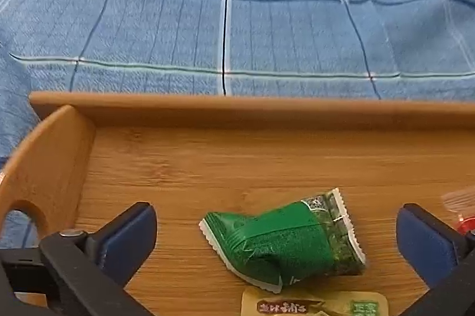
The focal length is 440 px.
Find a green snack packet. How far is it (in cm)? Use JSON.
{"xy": [285, 241], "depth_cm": 18.0}
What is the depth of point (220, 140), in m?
0.247
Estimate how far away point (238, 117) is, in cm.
25.1
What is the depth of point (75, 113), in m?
0.232
